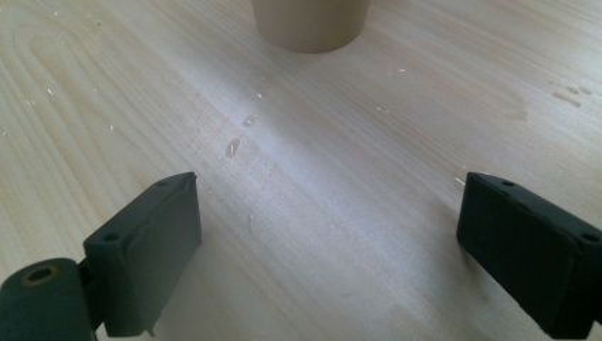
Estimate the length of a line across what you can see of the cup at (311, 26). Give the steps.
Actual span ≈ 4.8 cm
Edge pixels: (257, 26), (362, 26)
Span in pixels = 362 - 257 = 105 px
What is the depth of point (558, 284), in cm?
6.0
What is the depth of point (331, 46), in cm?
13.8
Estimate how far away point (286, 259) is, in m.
0.099
